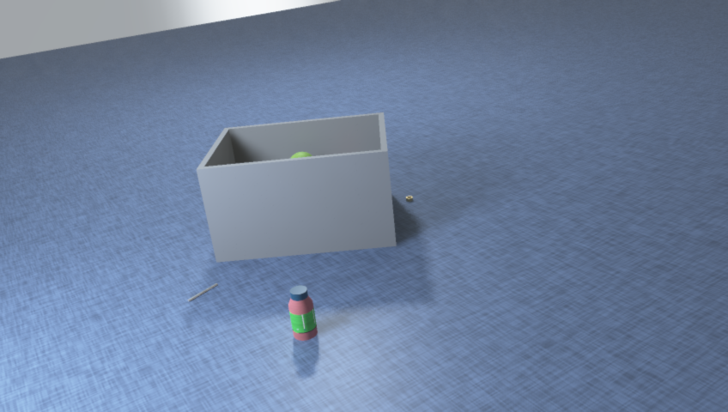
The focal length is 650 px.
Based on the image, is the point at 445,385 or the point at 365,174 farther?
the point at 365,174

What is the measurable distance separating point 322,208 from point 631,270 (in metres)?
0.627

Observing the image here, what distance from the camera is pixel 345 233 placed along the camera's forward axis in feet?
4.623

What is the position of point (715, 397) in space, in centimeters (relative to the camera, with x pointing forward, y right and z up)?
(90.2, 48.9, -26.7)

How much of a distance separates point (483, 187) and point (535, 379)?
764mm

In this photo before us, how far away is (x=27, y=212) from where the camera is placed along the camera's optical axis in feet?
6.045

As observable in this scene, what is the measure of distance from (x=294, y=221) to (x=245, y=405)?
19.36 inches

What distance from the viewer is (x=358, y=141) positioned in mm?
1624

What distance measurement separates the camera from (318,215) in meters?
1.392

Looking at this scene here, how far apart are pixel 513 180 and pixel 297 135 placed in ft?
1.881

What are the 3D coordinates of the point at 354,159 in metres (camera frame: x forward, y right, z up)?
(1.341, -0.020, 0.097)

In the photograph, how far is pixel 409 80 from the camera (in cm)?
286.9

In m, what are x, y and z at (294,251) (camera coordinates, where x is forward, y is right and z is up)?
(1.426, -0.154, -0.099)

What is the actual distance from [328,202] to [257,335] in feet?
1.128

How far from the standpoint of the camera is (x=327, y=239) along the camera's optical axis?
141.4 cm

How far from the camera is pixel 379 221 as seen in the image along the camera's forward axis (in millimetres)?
1397

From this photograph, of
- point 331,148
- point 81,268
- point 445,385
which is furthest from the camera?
point 331,148

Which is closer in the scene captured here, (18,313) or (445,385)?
(445,385)

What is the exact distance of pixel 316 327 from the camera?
113.9 centimetres

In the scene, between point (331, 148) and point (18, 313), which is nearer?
point (18, 313)

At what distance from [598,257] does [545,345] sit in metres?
0.318

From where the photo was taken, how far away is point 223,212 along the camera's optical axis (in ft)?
4.556

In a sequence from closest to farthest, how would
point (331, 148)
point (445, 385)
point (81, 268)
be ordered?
point (445, 385)
point (81, 268)
point (331, 148)
